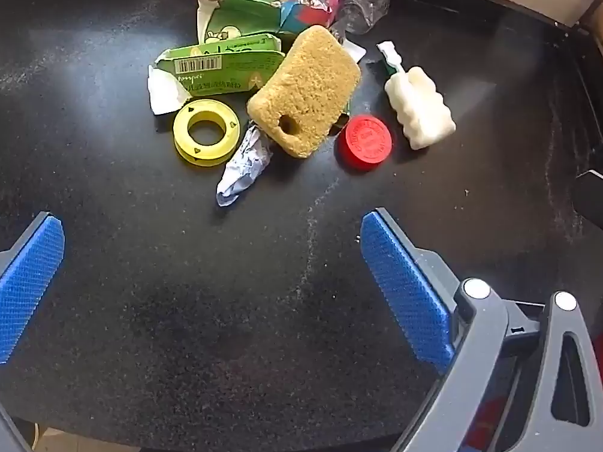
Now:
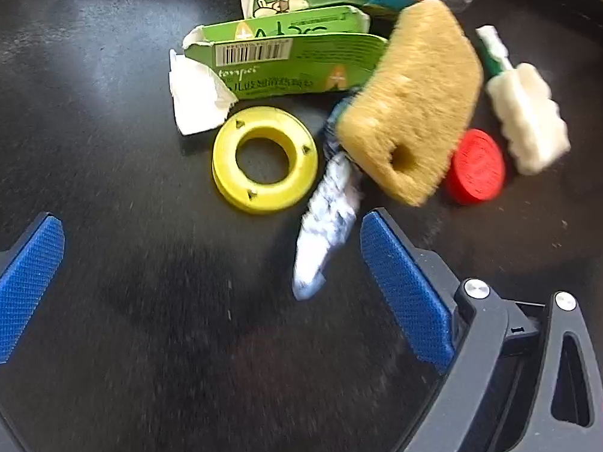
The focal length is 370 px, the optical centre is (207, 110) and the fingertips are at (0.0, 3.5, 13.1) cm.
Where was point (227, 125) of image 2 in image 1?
[183, 110]
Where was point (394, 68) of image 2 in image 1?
[282, 70]
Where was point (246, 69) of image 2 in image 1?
[195, 75]
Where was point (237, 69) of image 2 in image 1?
[190, 75]
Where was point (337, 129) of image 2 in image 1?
[246, 107]
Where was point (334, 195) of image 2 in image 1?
[247, 149]
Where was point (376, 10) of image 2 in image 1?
[287, 35]
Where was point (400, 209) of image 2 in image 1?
[297, 162]
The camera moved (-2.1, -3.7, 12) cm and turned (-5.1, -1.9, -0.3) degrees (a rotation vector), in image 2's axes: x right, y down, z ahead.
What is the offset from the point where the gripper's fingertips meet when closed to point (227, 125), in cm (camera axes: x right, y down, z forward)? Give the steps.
In image 1: (183, 110)
Lens distortion: small
Without the rotation = (183, 110) rotated by (5.1, 1.9, 0.3) degrees = (195, 77)
Disparity in y = 77 - 125 = -48 px
Pixels from centre = 77 - 110 = -33 px
Depth = (focal length × move down - pixels from centre × move ahead) / disparity = (370 × (-3.7) - (-33) × 12) / (-48) = (-1369 - (-396)) / (-48) = -973 / (-48) = 20.3 cm
Right of the camera = (x - centre x) × depth / focal length = (227 - 207) × 20.3 / 370 = 1.1 cm
Down from the camera = (y - centre y) × depth / focal length = (125 - 110) × 20.3 / 370 = 0.8 cm
From the fingertips = (right, down, depth) - fingertips = (1.1, 0.8, 20.3) - (0.0, 3.5, 13.1) = (1.1, -2.7, 7.2) cm
If I closed now, would that point be between the fingertips? no
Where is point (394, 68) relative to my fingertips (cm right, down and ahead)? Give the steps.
In image 1: (282, 70)
Lens distortion: too large to triangulate
Depth by eye ≈ 16.4 cm
Right of the camera ≈ 9.1 cm
Down from the camera ≈ -2.1 cm
From the fingertips = (right, down, depth) - fingertips = (9.1, -2.1, 16.4) - (0.0, 3.5, 13.1) = (9.1, -5.6, 3.3) cm
If I closed now, would that point be between the fingertips? no
